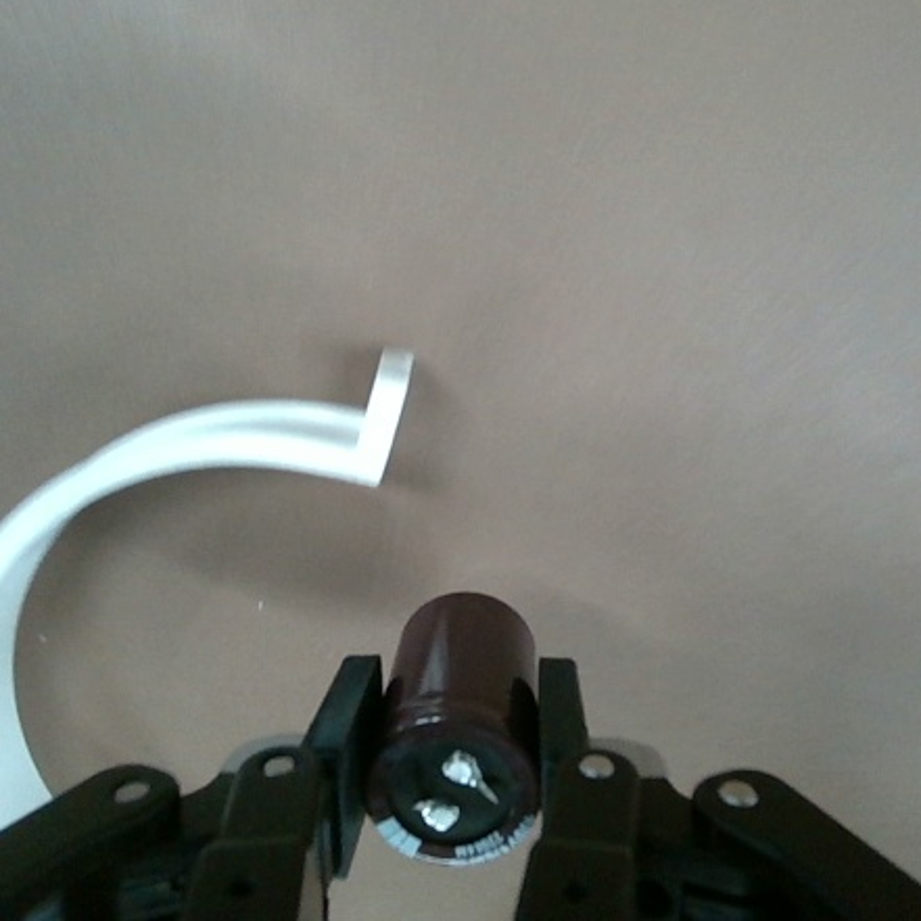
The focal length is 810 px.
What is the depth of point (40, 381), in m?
0.19
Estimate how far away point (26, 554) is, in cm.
18.3
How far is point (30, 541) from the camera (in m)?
0.18
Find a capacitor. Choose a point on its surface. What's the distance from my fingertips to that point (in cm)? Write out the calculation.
Where the fingertips would meet: pixel (457, 734), depth ~ 16.4 cm
Capacitor: pixel (452, 780), depth ~ 13.4 cm
Ahead = object depth - fingertip depth = 13.4 - 16.4 = -3.0 cm
Right of the fingertips ~ 0.1 cm
Down from the fingertips ~ -0.4 cm
Total distance = sqrt(ahead**2 + right**2 + down**2) = sqrt((-3.0)**2 + 0.1**2 + (-0.4)**2) = 3.0 cm
